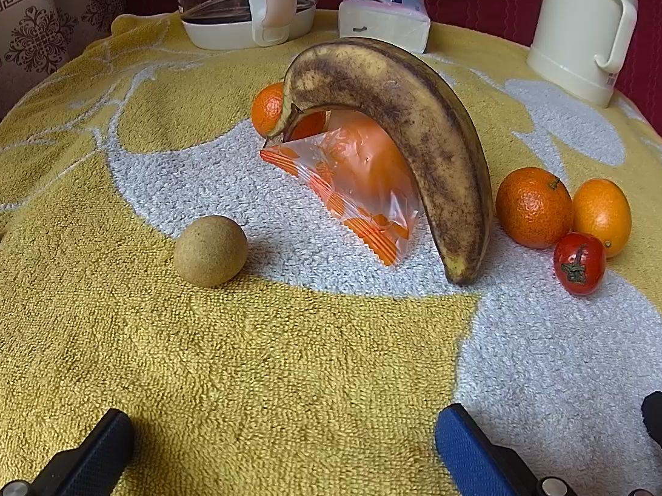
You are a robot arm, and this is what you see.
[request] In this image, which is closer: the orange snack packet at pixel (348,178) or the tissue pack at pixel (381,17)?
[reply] orange snack packet
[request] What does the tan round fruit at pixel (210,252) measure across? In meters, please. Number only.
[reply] 0.029
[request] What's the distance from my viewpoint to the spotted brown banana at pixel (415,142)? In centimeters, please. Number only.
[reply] 11.3
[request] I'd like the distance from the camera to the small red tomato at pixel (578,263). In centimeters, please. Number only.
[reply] 12.2
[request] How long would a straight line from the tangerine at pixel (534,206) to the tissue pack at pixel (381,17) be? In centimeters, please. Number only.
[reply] 28.7
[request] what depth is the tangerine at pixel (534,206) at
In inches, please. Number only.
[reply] 5.2
